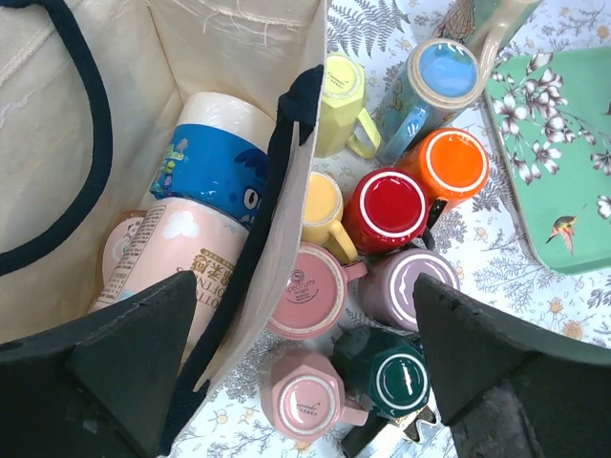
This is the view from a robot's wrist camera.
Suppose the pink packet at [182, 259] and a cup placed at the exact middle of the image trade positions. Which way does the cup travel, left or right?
left
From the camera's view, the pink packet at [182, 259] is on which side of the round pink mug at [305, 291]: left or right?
left
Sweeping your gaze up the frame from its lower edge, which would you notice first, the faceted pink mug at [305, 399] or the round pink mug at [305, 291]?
the faceted pink mug
